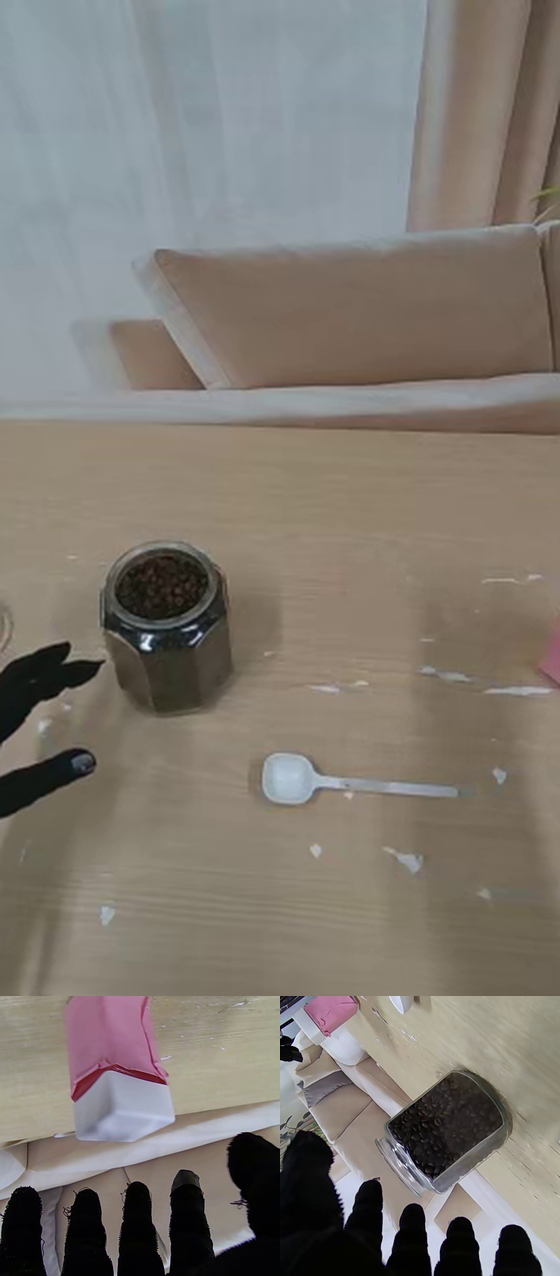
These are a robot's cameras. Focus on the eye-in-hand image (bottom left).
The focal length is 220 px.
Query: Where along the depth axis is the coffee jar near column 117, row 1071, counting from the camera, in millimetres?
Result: 144
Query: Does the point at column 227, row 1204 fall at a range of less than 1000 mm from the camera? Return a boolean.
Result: true
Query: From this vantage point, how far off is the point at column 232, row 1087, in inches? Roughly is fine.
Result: 18
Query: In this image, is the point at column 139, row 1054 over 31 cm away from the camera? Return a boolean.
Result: false
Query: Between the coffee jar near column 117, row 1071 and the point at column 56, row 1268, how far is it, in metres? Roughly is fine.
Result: 0.45
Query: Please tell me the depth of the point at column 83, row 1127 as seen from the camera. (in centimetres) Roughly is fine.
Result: 15
